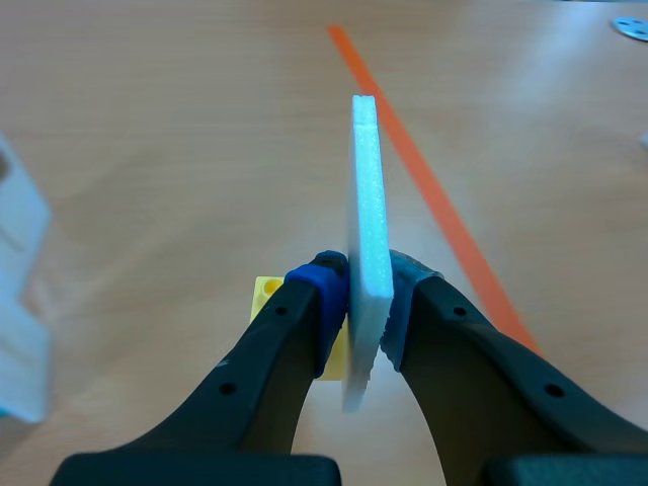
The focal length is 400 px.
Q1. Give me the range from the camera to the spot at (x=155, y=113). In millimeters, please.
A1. 318 mm from the camera.

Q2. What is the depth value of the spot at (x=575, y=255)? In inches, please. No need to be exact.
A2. 11 in or so.

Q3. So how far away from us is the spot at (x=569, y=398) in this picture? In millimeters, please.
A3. Maybe 64 mm.

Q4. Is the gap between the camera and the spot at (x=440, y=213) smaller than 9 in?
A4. No.

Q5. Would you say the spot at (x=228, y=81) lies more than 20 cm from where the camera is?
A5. Yes.

